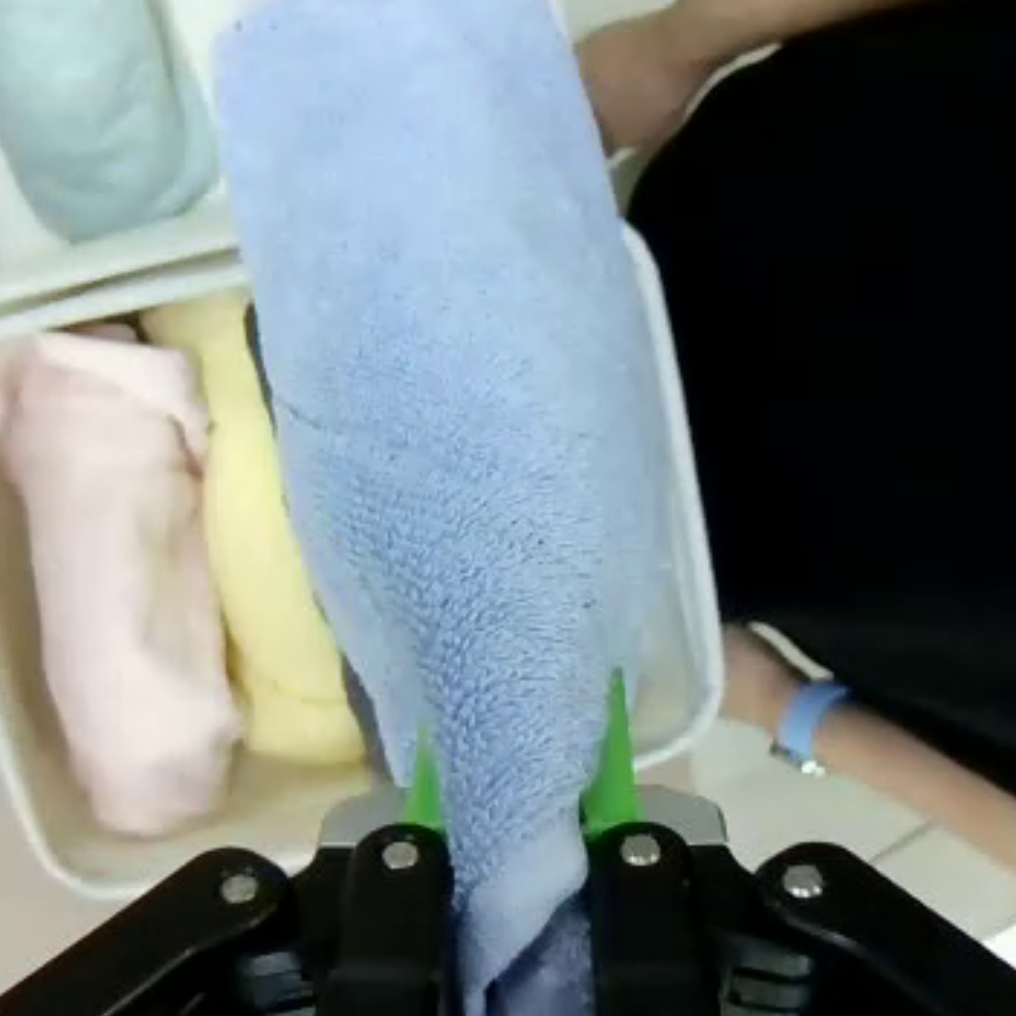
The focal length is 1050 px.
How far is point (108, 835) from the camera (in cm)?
38.2
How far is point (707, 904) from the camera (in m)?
0.10
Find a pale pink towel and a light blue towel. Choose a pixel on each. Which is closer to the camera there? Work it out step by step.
Pale pink towel: pixel (117, 577), depth ≈ 38.2 cm
Light blue towel: pixel (429, 348), depth ≈ 14.5 cm
Compare the depths: 14.5 < 38.2
Closer to the camera: light blue towel
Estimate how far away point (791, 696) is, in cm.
54.4
